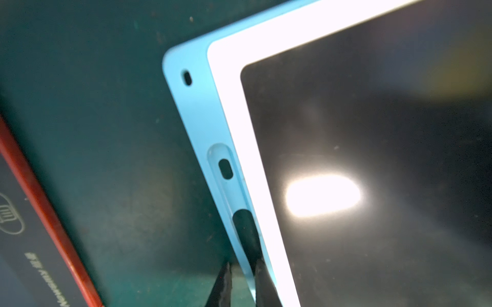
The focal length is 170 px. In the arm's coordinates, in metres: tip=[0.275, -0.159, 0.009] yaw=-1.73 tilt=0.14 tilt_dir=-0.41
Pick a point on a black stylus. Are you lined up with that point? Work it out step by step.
Black stylus: pixel (243, 223)
Spot straight below the gripper: (243, 260)
Offset right in the image ≈ -0.001 m
Offset up in the image ≈ 0.025 m
Image right, in the arm's axes = (cos(yaw), sin(yaw)) = (cos(-1.73), sin(-1.73)) = (-0.159, -0.987)
Image up, in the arm's axes = (-sin(yaw), cos(yaw)) = (0.987, -0.159)
Move = offset right · image right + offset up · image up = -0.001 · (-0.159, -0.987) + 0.025 · (0.987, -0.159) = (0.025, -0.003) m
Goal = tip + move = (0.275, -0.159) + (0.025, -0.003) = (0.300, -0.162) m
Distance to move = √(0.025² + (-0.003)²) = 0.025 m
Lined up (within 0.02 m)? 0.025 ≥ 0.02, so no
